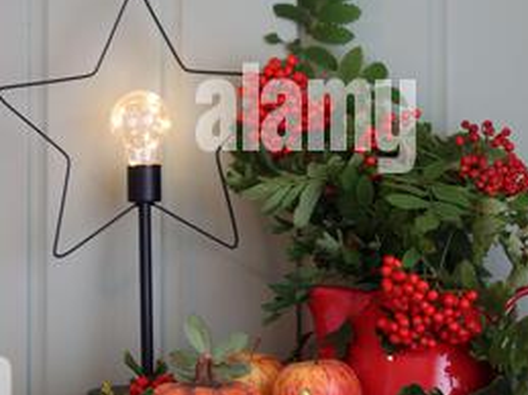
The rowan berry cluster seen at <423, 312>: how long in metres? Number only. 0.09
Where along the depth axis is the red ceramic pitcher seen at <410, 365>, counting from the camera in metres? Number only. 1.62
